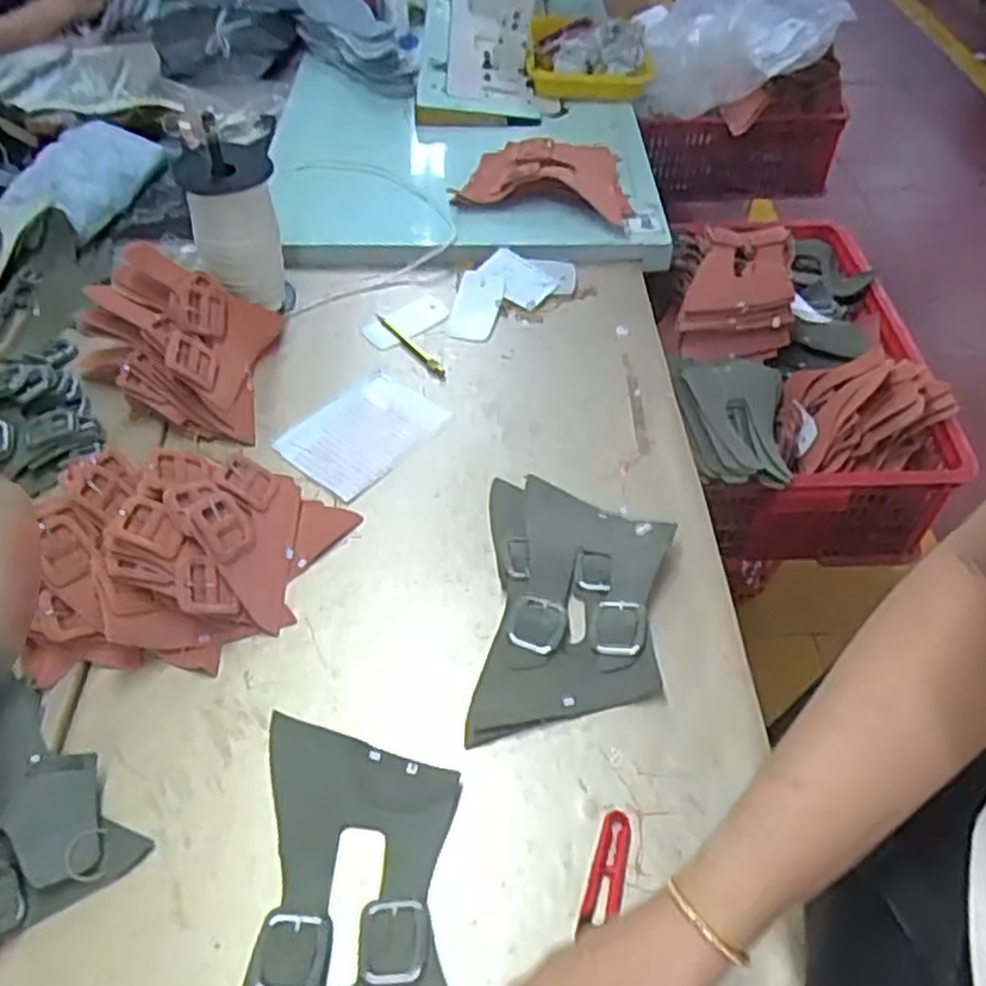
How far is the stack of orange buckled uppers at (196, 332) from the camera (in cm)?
80.7
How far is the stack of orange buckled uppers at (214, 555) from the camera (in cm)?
67.1
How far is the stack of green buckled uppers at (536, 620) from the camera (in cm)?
66.1
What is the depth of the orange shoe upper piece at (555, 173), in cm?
105.3
